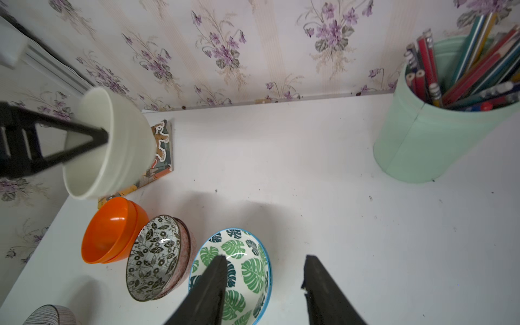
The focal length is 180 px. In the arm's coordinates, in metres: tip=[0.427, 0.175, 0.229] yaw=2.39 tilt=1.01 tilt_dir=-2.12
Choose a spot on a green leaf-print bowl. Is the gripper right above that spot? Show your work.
Green leaf-print bowl: pixel (233, 243)
Spot straight below the gripper: (305, 270)
Offset right in the picture ≈ -0.106 m
Offset up in the picture ≈ 0.034 m
Picture right, in the arm's axes = (cos(yaw), sin(yaw)) = (cos(2.39), sin(2.39)) = (-0.731, 0.683)
Picture up, in the arm's axes = (-sin(yaw), cos(yaw)) = (-0.683, -0.731)
Move = offset right · picture right + offset up · picture up = -0.106 · (-0.731, 0.683) + 0.034 · (-0.683, -0.731) = (0.054, -0.097) m
Goal = tip + move = (0.427, 0.175) + (0.054, -0.097) = (0.481, 0.078) m
Distance to move = √(0.054² + (-0.097)²) = 0.111 m
Lined up (within 0.02 m)? 0.111 ≥ 0.02, so no
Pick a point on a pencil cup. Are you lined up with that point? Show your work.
Pencil cup: pixel (426, 136)
Spot straight below the gripper: (305, 270)
Offset right in the picture ≈ 0.158 m
Offset up in the picture ≈ 0.122 m
Picture right, in the arm's axes = (cos(yaw), sin(yaw)) = (cos(2.39), sin(2.39)) = (-0.731, 0.683)
Picture up, in the arm's axes = (-sin(yaw), cos(yaw)) = (-0.683, -0.731)
Move = offset right · picture right + offset up · picture up = 0.158 · (-0.731, 0.683) + 0.122 · (-0.683, -0.731) = (-0.199, 0.019) m
Goal = tip + move = (0.427, 0.175) + (-0.199, 0.019) = (0.228, 0.194) m
Distance to move = √((-0.199)² + 0.019²) = 0.200 m
Lined up (within 0.02 m)? 0.200 ≥ 0.02, so no
